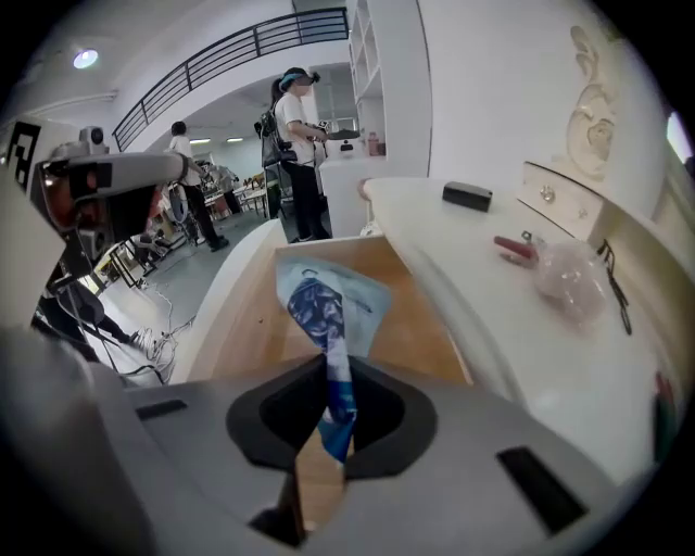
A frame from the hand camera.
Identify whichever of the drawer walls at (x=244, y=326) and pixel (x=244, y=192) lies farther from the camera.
pixel (x=244, y=192)

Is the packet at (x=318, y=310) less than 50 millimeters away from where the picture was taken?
no

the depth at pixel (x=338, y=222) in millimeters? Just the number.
978

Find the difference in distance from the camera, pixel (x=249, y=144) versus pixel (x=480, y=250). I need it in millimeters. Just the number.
2871

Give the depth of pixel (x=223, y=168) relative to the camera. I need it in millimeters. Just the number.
2557

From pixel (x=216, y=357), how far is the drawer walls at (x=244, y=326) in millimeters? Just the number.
53

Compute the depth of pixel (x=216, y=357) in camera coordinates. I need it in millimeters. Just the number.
121

